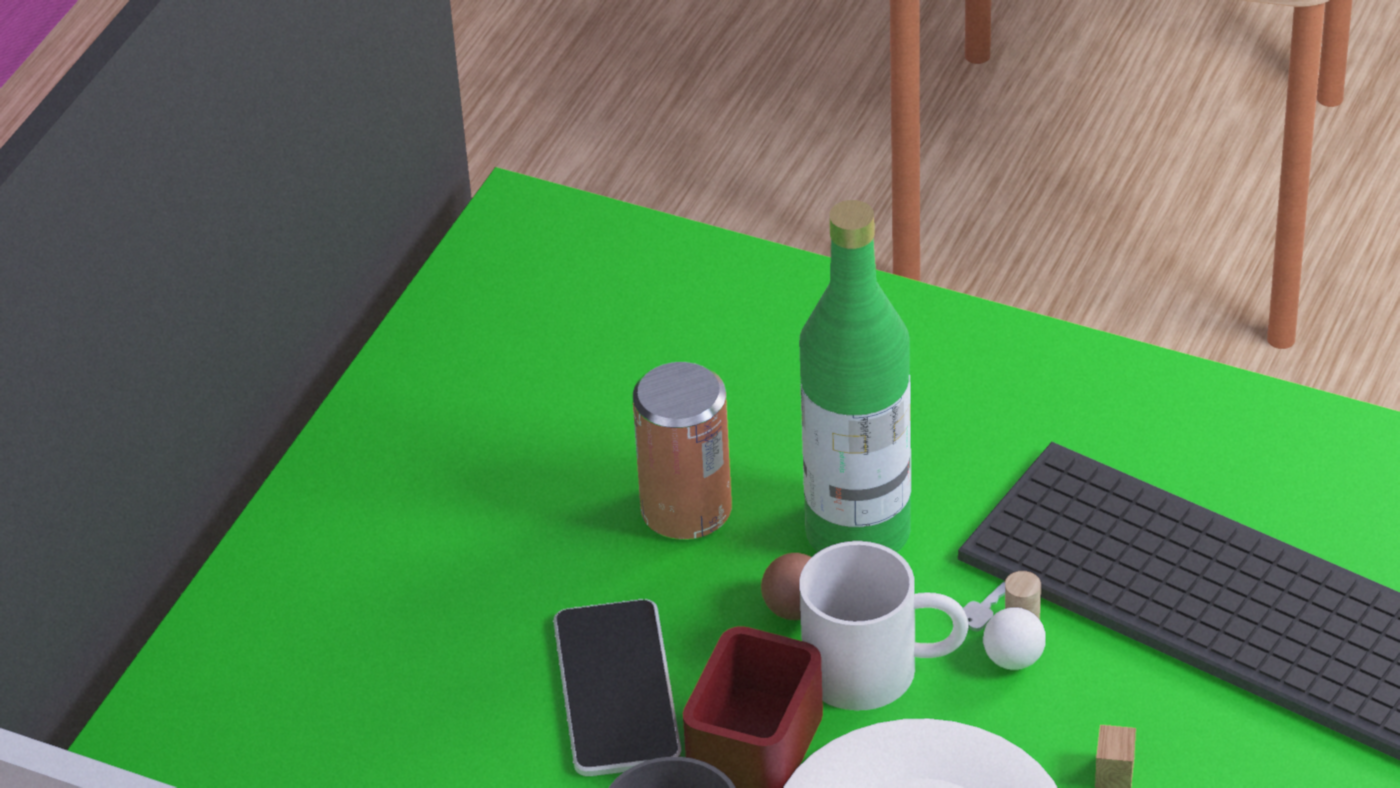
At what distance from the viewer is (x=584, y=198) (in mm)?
3111

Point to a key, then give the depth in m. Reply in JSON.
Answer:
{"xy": [982, 610], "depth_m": 2.770}

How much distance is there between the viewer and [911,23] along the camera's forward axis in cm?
373.3

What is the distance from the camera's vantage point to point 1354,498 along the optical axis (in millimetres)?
2839

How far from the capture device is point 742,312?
3.008m

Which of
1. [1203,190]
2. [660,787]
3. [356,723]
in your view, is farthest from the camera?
[1203,190]

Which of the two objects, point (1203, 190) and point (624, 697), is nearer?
point (624, 697)

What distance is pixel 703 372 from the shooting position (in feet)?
9.138

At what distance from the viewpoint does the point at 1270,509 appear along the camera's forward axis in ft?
9.300

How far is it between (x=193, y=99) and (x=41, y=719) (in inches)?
17.51

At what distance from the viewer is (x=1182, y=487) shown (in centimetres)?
285.4

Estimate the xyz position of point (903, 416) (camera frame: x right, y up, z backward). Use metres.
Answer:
(0.141, -0.016, -2.734)

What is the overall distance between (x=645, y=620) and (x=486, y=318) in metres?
0.350

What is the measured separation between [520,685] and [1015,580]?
0.353 metres

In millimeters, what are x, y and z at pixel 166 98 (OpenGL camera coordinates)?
(-362, 201, -2669)

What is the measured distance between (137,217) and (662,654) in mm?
473

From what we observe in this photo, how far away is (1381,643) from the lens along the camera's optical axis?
271.5 centimetres

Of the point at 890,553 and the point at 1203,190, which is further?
the point at 1203,190

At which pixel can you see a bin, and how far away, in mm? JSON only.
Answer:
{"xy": [755, 707], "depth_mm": 2715}
